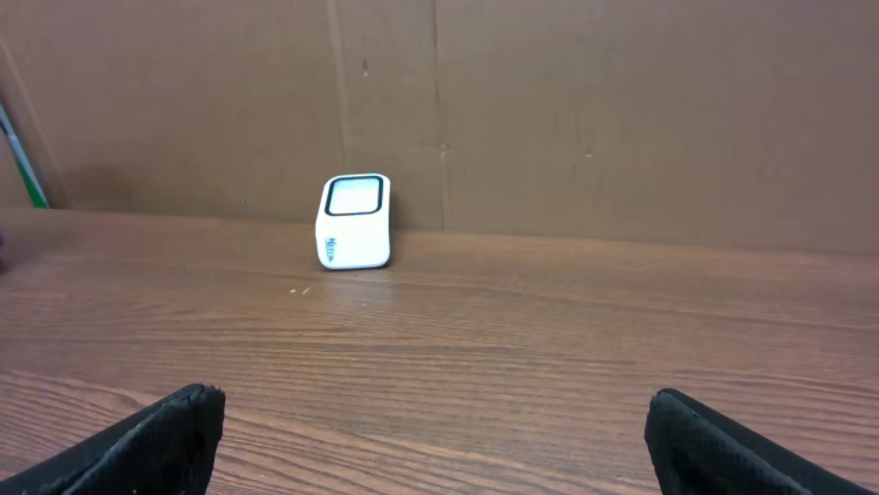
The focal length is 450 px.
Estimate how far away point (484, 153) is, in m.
0.600
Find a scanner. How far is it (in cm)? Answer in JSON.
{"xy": [356, 219], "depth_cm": 54.3}
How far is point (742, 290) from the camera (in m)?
0.471
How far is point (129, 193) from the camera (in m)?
0.803
